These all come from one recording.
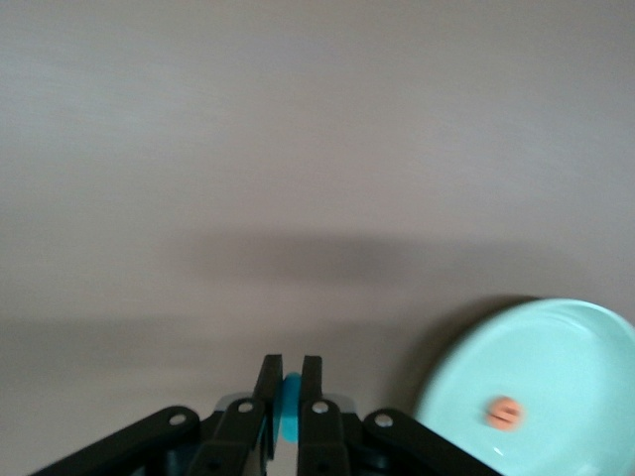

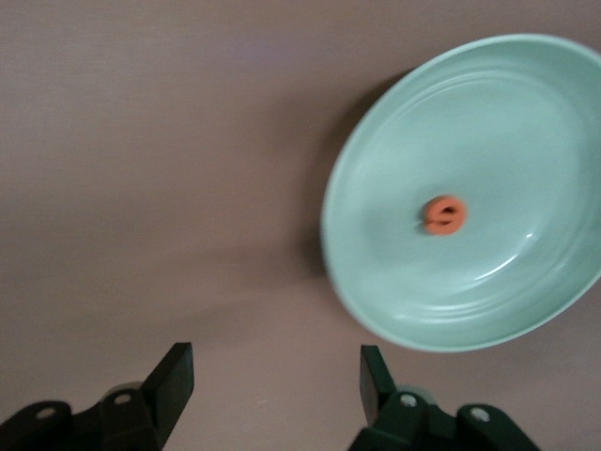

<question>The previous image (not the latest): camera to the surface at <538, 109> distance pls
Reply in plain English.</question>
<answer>Roughly 26.1 cm from the viewpoint.</answer>
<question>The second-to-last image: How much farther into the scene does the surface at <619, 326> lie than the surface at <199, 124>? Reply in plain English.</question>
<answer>It's 5.7 cm farther away.</answer>
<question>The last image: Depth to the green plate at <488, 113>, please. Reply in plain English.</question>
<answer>I'd estimate 21.4 cm.</answer>
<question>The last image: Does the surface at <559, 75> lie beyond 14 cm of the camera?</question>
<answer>yes</answer>
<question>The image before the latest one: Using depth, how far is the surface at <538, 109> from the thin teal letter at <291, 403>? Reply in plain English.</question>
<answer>I'd say 24.9 cm.</answer>
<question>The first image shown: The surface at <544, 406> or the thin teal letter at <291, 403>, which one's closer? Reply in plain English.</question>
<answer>Closer: the thin teal letter at <291, 403></answer>
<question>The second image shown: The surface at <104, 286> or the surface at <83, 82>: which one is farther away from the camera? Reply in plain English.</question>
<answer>The surface at <104, 286>, I'd say.</answer>
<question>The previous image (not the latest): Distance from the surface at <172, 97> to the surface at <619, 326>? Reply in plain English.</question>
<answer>Close to 33.9 cm.</answer>
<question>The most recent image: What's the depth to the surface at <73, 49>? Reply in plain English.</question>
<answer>18.6 cm or so.</answer>
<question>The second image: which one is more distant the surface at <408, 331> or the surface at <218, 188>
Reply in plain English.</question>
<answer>The surface at <408, 331> lies farther out.</answer>
